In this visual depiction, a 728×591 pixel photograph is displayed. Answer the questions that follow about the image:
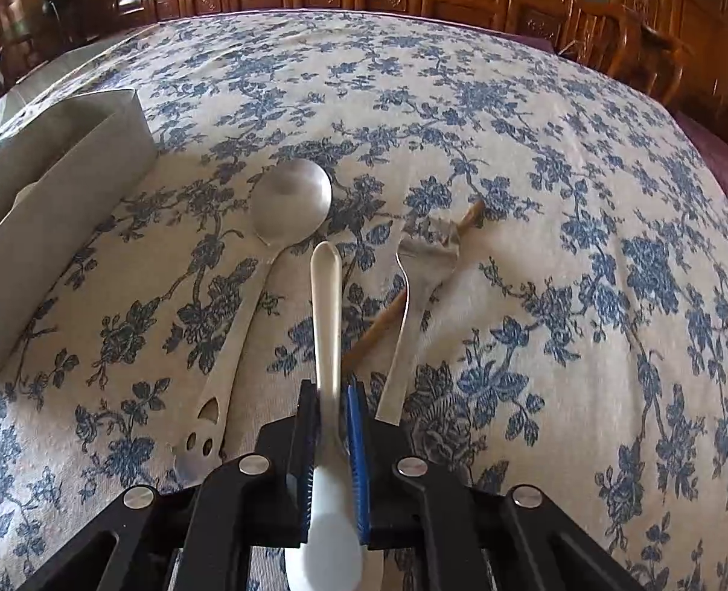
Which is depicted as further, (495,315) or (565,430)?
(495,315)

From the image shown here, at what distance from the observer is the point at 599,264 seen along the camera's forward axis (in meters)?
0.180

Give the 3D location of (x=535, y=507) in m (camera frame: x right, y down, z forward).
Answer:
(0.038, 0.044, 0.064)

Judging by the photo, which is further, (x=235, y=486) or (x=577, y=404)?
(x=577, y=404)

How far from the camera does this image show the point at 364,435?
0.093 meters

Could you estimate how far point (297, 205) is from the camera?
0.618 feet

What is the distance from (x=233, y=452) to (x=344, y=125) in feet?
0.724

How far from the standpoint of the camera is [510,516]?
0.063 m

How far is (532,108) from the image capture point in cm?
29.1

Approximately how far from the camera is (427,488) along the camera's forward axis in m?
0.071

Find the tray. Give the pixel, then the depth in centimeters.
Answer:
[49, 234], 14.6 centimeters

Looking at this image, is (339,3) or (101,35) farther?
(101,35)

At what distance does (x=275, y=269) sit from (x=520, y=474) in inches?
5.34

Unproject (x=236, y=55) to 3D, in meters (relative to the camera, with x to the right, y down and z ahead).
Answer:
(-0.142, -0.282, 0.350)

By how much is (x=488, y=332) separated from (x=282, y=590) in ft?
0.420

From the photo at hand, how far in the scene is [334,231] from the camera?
183 mm

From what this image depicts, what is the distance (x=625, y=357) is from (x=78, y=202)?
302mm

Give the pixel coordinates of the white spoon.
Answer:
(327, 312)

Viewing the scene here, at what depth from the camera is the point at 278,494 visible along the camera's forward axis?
71 mm
